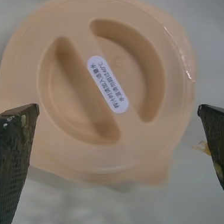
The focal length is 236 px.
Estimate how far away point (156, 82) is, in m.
0.151
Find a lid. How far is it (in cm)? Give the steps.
Pixel: (98, 82)
Edges: (1, 65), (193, 99)
Span in pixels = √((193 − 1)² + (99 − 65)²) = 195 px
Actual span ≈ 12.0 cm
Distance from the camera = focal length × actual span / span in pixels = 236 × 12.0 / 195 = 14.5 cm
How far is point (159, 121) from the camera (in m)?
0.144
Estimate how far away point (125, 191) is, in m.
0.159
